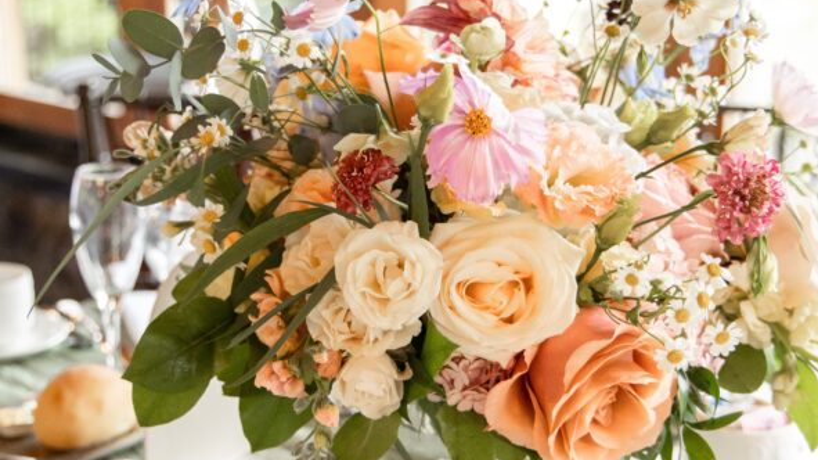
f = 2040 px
At what distance from the camera does the water goblet near (107,245) appear (m)? Leave out the unit.
Answer:
1.40
